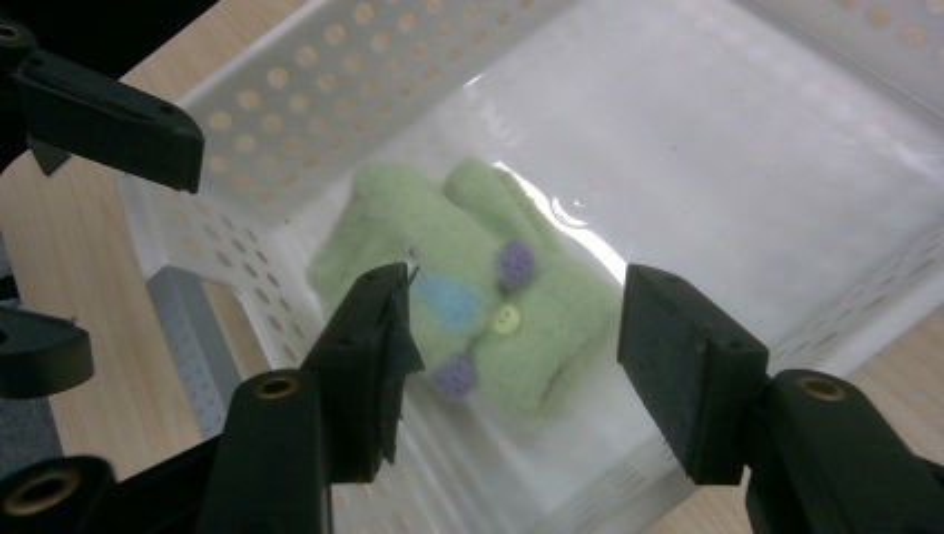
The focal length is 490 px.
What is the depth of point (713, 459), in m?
0.064
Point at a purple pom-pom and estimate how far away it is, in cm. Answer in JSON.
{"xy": [515, 256], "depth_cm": 17.2}
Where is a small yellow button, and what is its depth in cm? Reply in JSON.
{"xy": [506, 319], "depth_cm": 17.6}
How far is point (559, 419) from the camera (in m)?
0.195
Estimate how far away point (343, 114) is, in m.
0.235
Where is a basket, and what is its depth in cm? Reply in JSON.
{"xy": [715, 127], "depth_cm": 22.1}
